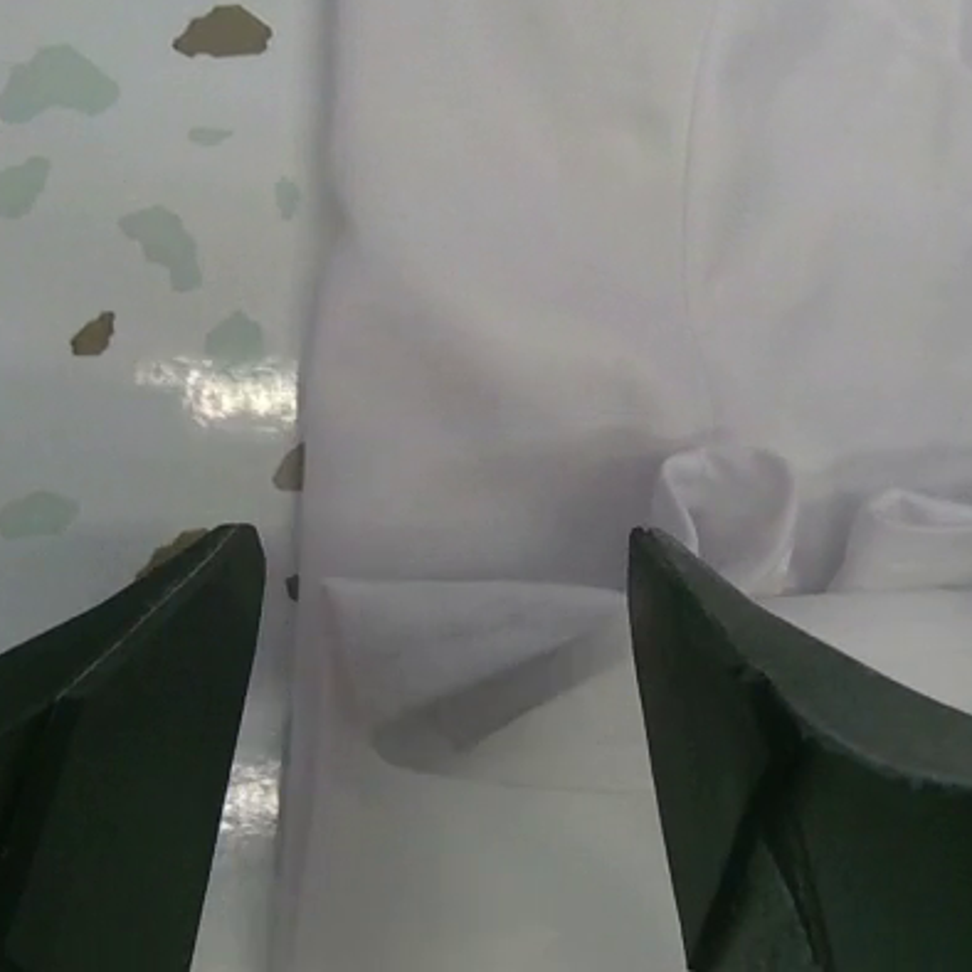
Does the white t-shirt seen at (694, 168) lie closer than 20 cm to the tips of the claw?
Yes
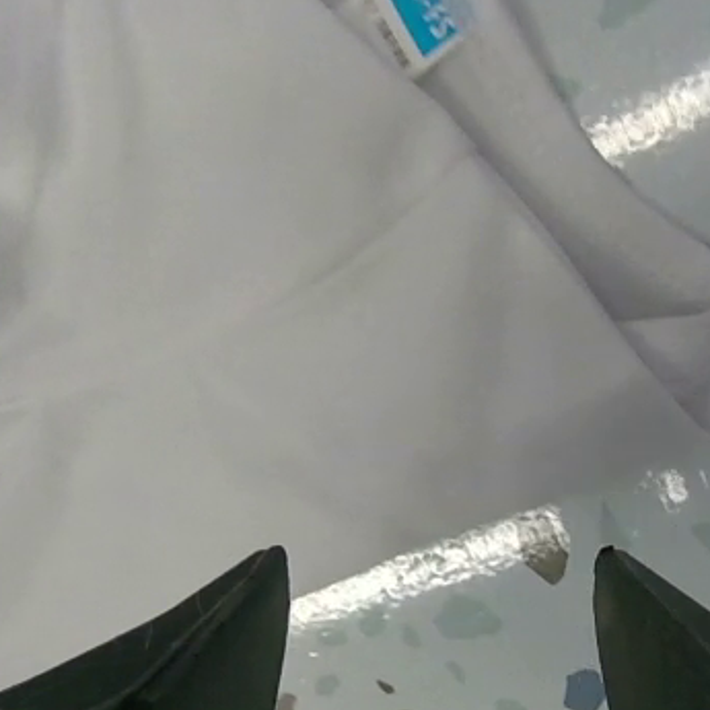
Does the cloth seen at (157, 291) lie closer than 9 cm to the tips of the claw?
No
